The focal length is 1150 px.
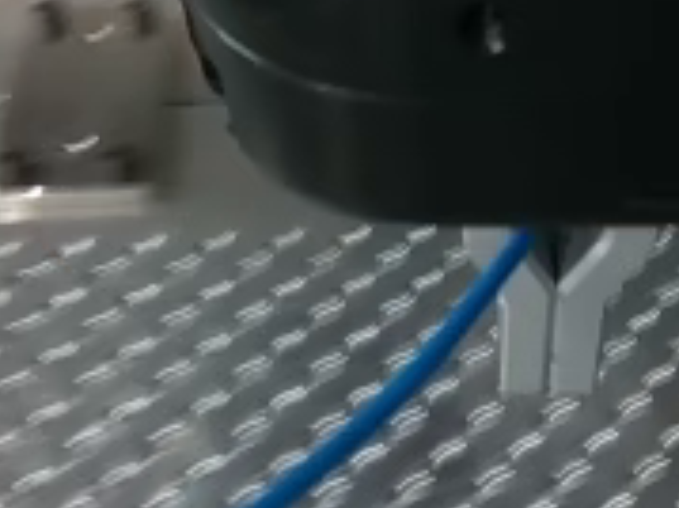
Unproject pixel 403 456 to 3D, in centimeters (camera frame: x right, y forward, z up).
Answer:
(1.6, 29.0, -5.1)

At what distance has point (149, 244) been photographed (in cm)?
34.8

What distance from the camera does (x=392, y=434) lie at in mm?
294

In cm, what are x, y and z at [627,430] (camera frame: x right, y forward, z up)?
(7.5, 29.3, -4.6)

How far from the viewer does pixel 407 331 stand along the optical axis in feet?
1.048

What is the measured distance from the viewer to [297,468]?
11.08 inches

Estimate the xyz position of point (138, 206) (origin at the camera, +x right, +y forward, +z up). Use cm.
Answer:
(-6.0, 35.9, 1.4)

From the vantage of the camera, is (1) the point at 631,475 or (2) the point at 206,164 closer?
(1) the point at 631,475

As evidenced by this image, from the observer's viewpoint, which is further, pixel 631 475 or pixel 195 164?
pixel 195 164

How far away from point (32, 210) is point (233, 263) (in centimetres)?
6.5

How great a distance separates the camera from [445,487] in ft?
0.926

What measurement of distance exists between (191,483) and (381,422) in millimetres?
49

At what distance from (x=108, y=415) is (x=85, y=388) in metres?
0.011

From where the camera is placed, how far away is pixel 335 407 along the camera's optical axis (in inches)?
11.87

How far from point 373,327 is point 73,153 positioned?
0.116 meters

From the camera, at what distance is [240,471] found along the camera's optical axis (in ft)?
0.944

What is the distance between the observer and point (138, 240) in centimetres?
34.8

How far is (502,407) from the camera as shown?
0.300 meters

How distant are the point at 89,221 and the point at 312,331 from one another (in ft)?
0.266

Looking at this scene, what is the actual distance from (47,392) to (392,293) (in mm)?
96
